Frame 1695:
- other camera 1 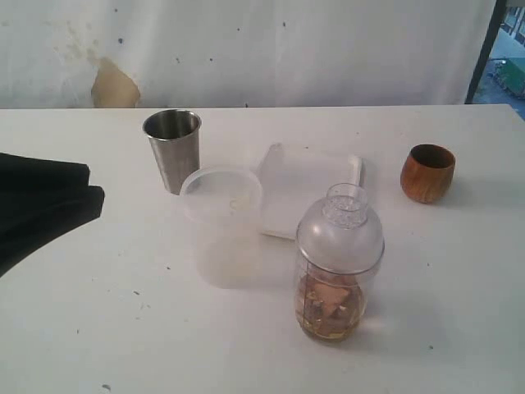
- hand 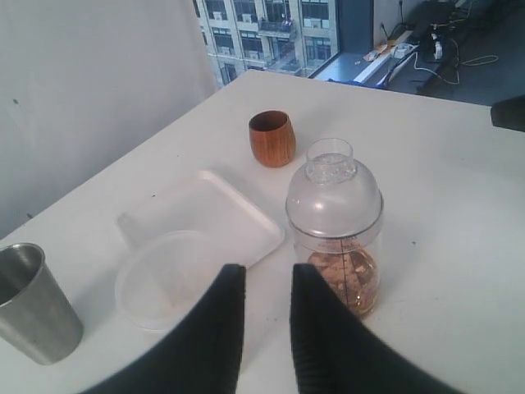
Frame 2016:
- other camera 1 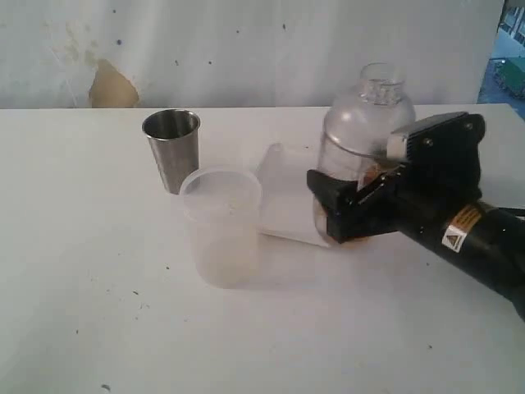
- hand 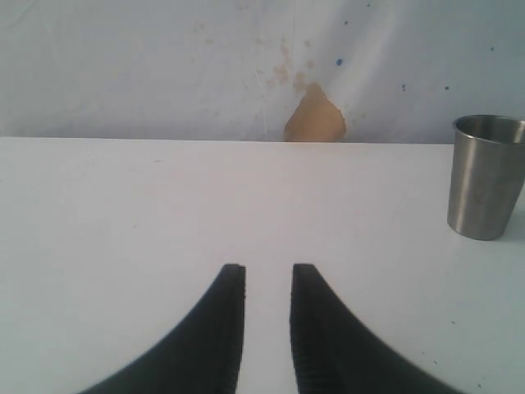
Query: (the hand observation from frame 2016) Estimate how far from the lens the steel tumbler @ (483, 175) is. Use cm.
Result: I'd estimate 41.4 cm.
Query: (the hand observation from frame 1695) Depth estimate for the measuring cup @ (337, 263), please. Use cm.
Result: 35.8 cm from the camera.
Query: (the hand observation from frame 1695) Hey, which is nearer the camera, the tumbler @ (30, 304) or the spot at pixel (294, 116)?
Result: The tumbler @ (30, 304), it seems.
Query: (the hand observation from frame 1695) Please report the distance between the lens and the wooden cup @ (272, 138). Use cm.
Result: Its depth is about 65.2 cm.
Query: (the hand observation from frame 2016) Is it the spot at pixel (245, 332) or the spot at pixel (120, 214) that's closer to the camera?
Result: Going with the spot at pixel (245, 332).
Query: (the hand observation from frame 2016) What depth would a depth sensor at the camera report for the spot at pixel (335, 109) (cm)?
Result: About 72.7 cm.
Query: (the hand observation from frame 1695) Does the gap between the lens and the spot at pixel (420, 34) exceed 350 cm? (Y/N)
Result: N
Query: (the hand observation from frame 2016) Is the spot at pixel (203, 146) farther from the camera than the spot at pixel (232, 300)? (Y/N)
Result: Y
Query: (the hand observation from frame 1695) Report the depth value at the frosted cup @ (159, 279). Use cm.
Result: Depth: 53.8 cm.
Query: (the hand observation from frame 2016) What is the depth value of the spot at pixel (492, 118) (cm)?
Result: Roughly 46.0 cm from the viewpoint.
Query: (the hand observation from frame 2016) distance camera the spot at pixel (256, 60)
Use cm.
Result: It's roughly 69.0 cm from the lens.
